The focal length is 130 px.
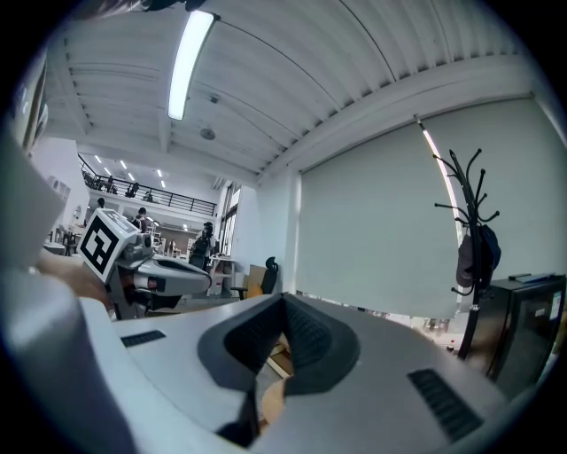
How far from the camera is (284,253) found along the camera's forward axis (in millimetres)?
1857

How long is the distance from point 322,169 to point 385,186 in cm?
98.6

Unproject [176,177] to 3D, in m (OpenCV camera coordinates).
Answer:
(-6.131, -2.878, 6.164)

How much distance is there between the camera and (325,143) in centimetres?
163.3

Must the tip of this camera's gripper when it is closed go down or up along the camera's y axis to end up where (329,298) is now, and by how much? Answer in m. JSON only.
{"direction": "down", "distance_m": 0.755}

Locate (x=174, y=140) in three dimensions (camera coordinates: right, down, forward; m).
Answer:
(-2.028, -1.629, 1.804)

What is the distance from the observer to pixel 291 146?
205.4 centimetres

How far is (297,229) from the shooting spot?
2029 millimetres

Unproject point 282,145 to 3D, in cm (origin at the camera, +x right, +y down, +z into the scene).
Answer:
(-3.5, -142.0, 209.3)

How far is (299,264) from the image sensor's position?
6.132 ft

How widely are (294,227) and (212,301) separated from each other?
2063 mm

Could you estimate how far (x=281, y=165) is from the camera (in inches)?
90.78

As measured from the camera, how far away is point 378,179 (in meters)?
1.195

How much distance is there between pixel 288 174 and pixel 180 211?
7234mm

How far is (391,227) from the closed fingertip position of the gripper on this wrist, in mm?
1370

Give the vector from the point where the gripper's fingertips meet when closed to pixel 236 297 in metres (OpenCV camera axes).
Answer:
(-0.998, 1.397, 2.422)

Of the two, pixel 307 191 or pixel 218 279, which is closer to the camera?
pixel 307 191

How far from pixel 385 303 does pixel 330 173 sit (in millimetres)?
1667

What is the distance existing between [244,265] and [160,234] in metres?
6.613

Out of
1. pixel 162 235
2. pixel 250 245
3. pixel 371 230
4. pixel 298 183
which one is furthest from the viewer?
pixel 162 235

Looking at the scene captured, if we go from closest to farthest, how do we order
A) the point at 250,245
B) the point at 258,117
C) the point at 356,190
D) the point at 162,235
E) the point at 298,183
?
the point at 356,190 < the point at 258,117 < the point at 298,183 < the point at 250,245 < the point at 162,235

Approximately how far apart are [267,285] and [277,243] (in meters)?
0.659

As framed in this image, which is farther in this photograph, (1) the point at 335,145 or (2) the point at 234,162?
(2) the point at 234,162

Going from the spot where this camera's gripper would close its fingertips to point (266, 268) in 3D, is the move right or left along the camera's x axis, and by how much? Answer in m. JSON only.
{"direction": "left", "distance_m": 0.284}

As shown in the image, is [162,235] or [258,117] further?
[162,235]

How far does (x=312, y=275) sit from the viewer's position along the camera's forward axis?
1661mm

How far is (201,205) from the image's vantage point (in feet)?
23.187
